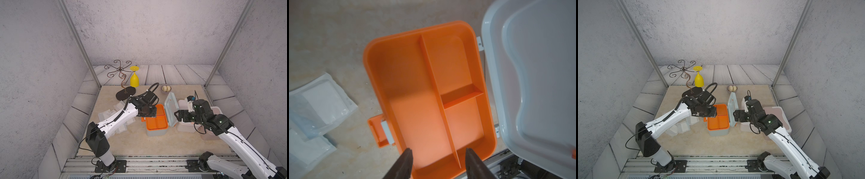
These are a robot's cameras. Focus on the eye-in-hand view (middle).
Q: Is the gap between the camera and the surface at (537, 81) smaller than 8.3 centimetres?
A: Nope
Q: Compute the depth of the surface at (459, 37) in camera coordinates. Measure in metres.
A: 0.156
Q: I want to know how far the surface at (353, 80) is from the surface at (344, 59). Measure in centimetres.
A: 4.5
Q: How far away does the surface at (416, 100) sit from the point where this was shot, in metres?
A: 0.154
